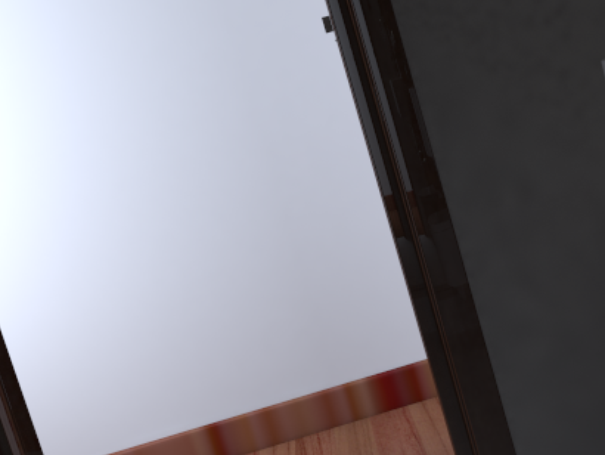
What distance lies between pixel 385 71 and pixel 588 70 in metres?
0.32

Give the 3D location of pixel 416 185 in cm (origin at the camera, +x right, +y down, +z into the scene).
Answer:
(18, -7, 206)

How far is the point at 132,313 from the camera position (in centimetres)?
367

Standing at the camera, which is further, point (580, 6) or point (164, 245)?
point (164, 245)

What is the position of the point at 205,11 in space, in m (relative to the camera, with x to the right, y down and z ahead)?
(-0.25, -0.58, 3.60)

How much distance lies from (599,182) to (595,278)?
155 millimetres

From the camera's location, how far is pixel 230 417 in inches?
146

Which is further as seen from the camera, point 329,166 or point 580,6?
point 329,166

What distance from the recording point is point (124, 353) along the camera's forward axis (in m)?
3.69

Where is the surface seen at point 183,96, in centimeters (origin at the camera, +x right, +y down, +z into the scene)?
(-31, -35, 362)

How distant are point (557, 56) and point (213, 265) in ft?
5.85

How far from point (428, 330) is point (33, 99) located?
1.79 meters

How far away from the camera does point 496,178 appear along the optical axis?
206 centimetres

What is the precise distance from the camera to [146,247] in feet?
12.0

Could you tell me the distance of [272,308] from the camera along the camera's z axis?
3.68 m

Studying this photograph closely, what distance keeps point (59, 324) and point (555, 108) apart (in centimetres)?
199

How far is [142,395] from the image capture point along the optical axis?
146 inches

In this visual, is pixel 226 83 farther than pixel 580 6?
Yes

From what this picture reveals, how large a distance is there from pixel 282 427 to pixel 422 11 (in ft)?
6.22

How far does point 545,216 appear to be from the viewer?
2.07 m

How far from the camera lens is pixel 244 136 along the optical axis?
3.63 meters
